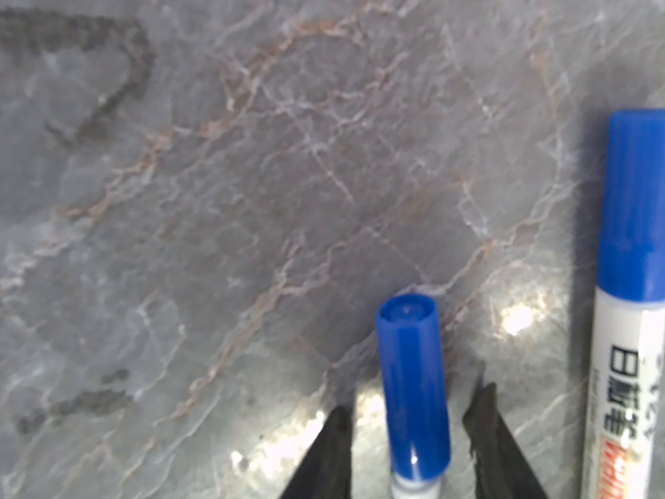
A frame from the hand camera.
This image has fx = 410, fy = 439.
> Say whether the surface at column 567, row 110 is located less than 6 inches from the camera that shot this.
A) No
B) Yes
B)
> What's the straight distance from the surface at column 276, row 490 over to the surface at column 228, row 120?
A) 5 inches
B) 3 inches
B)
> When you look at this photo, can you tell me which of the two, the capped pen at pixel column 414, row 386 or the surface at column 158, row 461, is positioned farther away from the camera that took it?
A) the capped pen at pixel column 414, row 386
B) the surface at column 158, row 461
B)
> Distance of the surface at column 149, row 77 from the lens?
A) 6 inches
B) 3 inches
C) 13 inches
B)
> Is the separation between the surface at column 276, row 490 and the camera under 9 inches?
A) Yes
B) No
A)
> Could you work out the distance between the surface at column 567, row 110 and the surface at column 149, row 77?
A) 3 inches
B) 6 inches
A)
